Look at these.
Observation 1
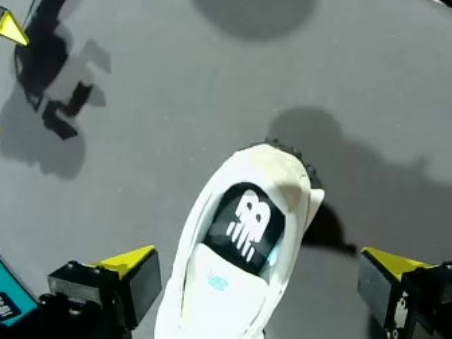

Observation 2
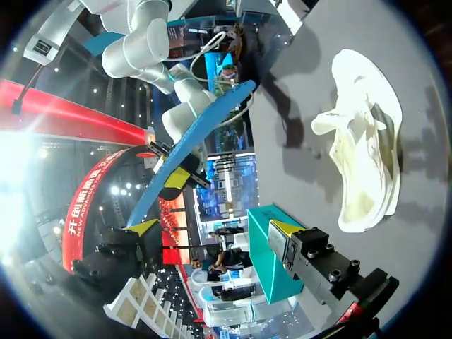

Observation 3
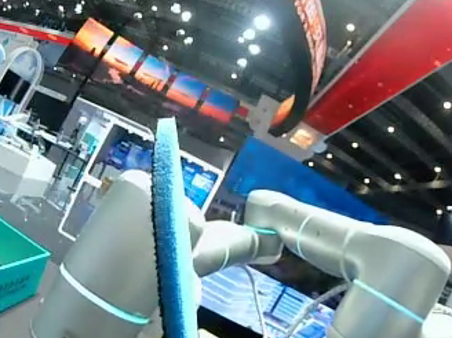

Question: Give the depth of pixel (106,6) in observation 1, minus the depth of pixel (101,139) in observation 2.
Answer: -314.3 centimetres

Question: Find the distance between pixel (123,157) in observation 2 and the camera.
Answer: roughly 451.5 centimetres

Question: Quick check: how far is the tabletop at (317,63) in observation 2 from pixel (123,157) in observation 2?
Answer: roughly 564.4 centimetres

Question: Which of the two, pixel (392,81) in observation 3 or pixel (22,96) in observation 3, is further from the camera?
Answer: pixel (22,96) in observation 3

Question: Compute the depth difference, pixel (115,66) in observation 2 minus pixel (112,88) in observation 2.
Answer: roughly -365.5 centimetres

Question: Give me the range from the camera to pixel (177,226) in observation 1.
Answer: roughly 29.6 centimetres

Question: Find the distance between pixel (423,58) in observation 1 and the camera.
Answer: roughly 23.4 centimetres

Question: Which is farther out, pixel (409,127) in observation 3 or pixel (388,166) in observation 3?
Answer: pixel (388,166) in observation 3

